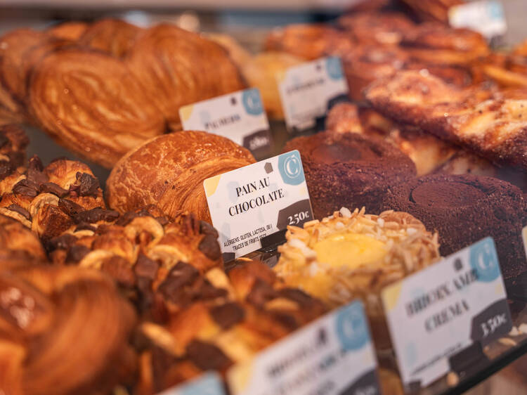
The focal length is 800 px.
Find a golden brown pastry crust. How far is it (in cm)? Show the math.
Pixel: (172, 173)
Edge pixels: (107, 192), (246, 150)
Size in the image = sqrt((246 - 107)^2 + (192 - 150)^2) = 145 px
Actual size: about 10.4 cm
Depth = focal length * actual size / size in the image = 800 * 10.4 / 145 = 57.4 cm
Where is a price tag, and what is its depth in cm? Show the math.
Pixel: (314, 360)
Edge pixels: (228, 384), (370, 344)
Size in the image = sqrt((370 - 228)^2 + (384 - 344)^2) = 148 px
Actual size: about 7.6 cm
Depth = focal length * actual size / size in the image = 800 * 7.6 / 148 = 41.1 cm
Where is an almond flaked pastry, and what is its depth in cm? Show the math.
Pixel: (356, 256)
Edge pixels: (275, 268), (438, 247)
Size in the image = sqrt((438 - 275)^2 + (268 - 247)^2) = 164 px
Actual size: about 10.1 cm
Depth = focal length * actual size / size in the image = 800 * 10.1 / 164 = 49.3 cm
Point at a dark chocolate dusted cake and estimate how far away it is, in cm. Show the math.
Pixel: (350, 171)
Edge pixels: (284, 151), (414, 175)
Size in the image = sqrt((414 - 284)^2 + (175 - 151)^2) = 132 px
Actual size: about 9.9 cm
Depth = focal length * actual size / size in the image = 800 * 9.9 / 132 = 60.0 cm
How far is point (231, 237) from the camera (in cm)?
54.2
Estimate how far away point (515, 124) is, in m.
0.618
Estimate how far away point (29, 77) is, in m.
0.686
